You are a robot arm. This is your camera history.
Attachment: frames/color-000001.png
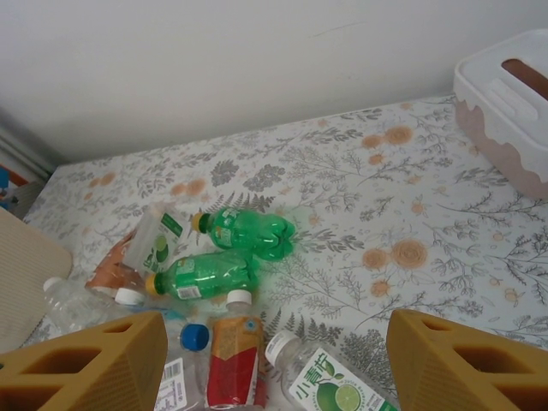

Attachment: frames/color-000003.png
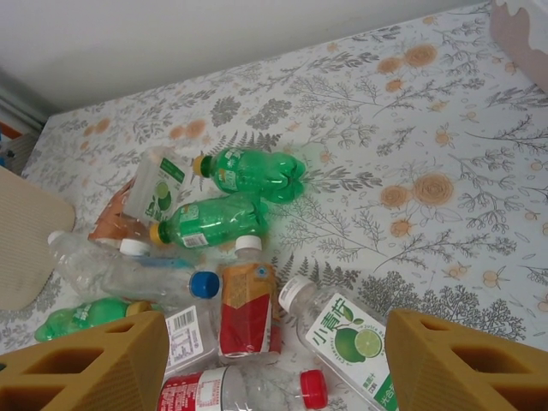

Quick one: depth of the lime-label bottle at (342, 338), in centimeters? 29.8 cm
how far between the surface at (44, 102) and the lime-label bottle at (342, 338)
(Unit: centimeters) 95.9 cm
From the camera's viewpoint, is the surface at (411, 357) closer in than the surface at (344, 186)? yes
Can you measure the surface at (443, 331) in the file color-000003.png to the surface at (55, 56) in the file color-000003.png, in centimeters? 88.8 cm
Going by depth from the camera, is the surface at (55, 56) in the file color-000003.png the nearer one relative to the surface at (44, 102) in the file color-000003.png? yes
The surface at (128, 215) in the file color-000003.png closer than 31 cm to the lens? no
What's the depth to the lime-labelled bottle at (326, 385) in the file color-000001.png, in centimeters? 31.7 cm
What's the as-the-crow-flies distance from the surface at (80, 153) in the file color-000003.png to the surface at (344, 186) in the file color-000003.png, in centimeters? 57.1 cm
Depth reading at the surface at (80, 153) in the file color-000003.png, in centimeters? 69.3 cm
